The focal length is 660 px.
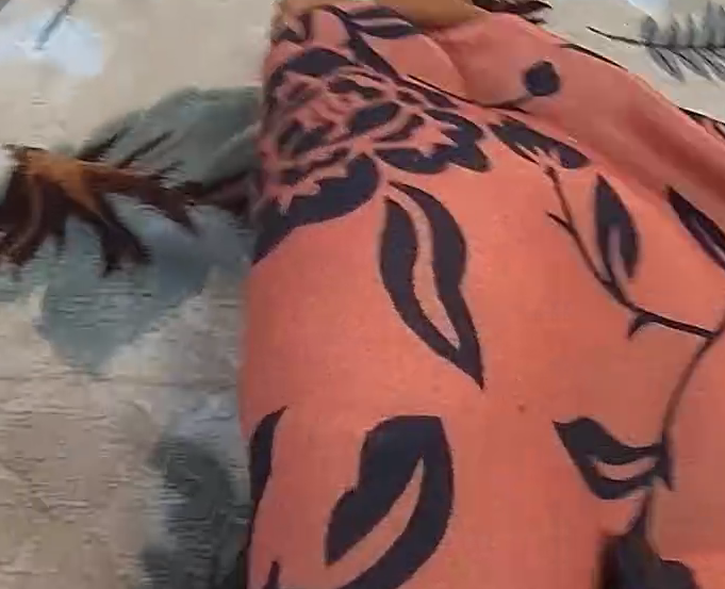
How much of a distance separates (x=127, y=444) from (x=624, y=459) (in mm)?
111

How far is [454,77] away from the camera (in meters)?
0.178

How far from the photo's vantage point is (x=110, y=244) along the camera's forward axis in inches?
7.05

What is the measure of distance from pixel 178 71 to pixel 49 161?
0.068 metres

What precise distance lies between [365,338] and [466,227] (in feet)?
0.101

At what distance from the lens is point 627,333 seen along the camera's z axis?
0.122 m

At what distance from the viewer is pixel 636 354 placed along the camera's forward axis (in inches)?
4.77

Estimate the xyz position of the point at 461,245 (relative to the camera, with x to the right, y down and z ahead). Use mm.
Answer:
(17, -9, 115)

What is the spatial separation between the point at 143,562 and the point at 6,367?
0.063 m

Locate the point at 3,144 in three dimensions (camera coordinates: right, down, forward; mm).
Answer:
(-124, -55, 197)

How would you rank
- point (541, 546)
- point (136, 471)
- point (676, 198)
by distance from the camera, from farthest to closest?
point (676, 198) > point (136, 471) > point (541, 546)

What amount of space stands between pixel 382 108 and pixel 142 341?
0.084 meters

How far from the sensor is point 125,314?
0.167m

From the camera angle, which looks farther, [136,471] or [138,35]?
[138,35]

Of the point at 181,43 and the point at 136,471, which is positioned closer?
the point at 136,471

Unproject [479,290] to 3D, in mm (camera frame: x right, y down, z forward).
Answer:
(20, -1, 111)

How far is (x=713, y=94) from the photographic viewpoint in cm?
29.5

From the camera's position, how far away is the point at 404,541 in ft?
0.273

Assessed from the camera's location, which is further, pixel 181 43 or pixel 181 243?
pixel 181 43

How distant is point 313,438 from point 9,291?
0.119 metres

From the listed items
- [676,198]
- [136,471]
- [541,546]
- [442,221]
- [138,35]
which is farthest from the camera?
[138,35]

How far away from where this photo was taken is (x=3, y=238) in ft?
0.573

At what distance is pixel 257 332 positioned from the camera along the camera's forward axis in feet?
0.373
